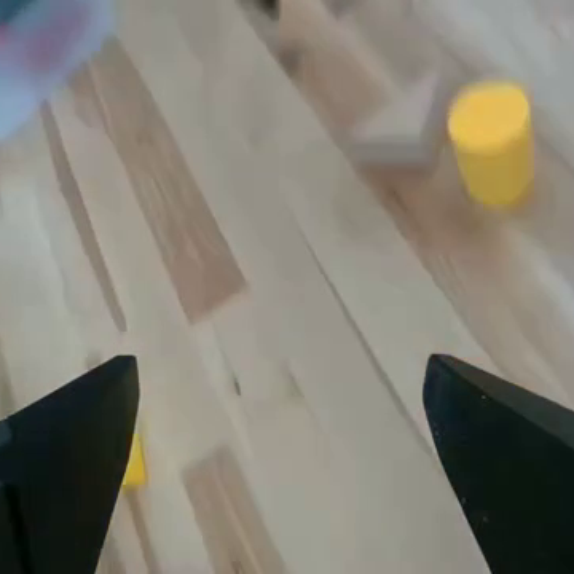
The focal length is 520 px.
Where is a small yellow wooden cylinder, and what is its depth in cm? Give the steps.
Pixel: (488, 117)
Edges: (453, 147), (531, 141)
Apparent span = sqrt((531 - 453)^2 + (147 - 141)^2) = 78 px
Real span ≈ 2.9 cm
Distance = focal length * real span / apparent span = 520 * 2.9 / 78 = 19.3 cm
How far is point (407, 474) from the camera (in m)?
0.24
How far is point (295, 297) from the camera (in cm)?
29.3
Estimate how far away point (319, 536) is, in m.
0.26
